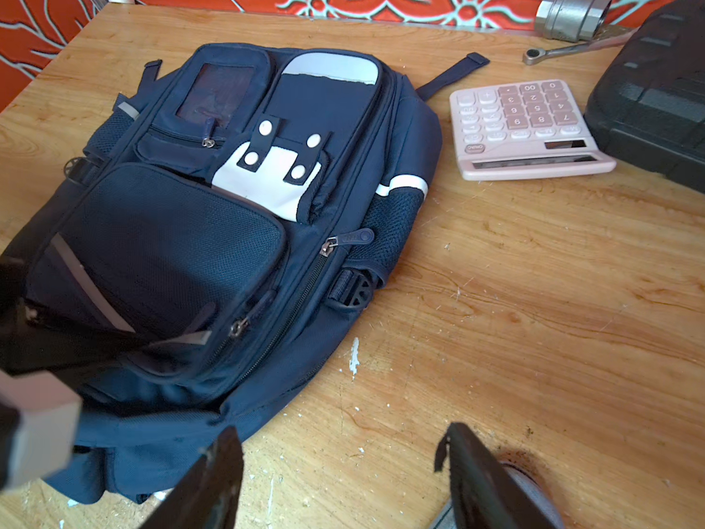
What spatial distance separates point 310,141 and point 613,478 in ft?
1.095

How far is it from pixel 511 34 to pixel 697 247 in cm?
30.4

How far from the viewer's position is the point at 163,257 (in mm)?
270

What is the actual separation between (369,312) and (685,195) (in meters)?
0.290

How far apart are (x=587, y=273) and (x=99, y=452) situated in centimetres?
39.9

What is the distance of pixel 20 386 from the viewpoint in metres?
0.124

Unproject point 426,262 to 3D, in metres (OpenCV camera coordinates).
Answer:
(0.068, -0.002, 0.299)

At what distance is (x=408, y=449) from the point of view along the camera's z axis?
0.801 feet

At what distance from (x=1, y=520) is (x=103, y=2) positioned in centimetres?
83.7

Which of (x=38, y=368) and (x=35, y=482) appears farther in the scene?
(x=35, y=482)

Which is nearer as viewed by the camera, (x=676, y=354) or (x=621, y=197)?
(x=676, y=354)

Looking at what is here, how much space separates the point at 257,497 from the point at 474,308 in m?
0.223

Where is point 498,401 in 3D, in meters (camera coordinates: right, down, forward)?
(0.110, 0.097, 0.247)

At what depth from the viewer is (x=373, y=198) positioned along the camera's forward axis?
0.915 feet

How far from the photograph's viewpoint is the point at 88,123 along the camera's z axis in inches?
18.83

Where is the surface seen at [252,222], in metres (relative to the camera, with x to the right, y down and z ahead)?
(-0.086, -0.034, 0.270)

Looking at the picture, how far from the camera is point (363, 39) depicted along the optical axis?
17.50 inches

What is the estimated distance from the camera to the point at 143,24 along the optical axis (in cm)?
57.2

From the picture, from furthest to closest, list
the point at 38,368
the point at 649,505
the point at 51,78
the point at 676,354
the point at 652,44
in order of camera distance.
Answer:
the point at 51,78 > the point at 652,44 > the point at 676,354 > the point at 649,505 > the point at 38,368

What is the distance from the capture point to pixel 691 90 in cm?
24.4

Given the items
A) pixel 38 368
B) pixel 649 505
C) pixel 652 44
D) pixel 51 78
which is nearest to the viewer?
pixel 38 368

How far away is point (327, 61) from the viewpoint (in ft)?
1.109

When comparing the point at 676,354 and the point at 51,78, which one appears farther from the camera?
the point at 51,78
